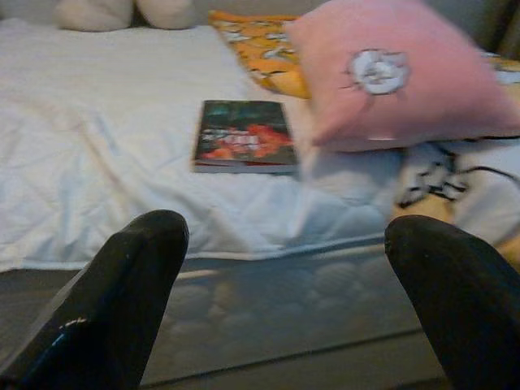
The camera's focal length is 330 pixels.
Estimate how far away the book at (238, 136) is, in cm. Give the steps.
Actual span: about 13.9 cm
Edge pixels: (197, 136), (291, 136)
Span in pixels = 291 - 197 = 94 px
Distance from the camera = focal length * actual span / span in pixels = 330 * 13.9 / 94 = 48.8 cm
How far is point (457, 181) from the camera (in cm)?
45.3
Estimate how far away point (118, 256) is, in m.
0.07
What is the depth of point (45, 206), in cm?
37.4
